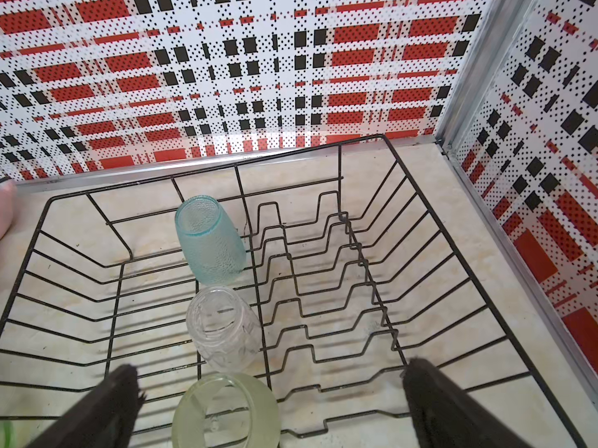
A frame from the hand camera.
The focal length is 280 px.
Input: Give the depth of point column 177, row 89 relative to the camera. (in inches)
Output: About 18.4 inches.
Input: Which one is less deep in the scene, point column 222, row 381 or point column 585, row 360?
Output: Point column 222, row 381.
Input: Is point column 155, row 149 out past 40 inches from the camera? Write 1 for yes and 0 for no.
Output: 0
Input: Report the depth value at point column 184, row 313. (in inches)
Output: About 14.1 inches.
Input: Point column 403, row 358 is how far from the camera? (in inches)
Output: About 13.0 inches.
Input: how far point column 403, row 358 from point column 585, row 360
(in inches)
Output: About 9.6 inches.
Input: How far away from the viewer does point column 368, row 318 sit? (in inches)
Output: About 14.1 inches.
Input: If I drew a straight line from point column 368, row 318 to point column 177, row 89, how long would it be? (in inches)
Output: About 18.1 inches.
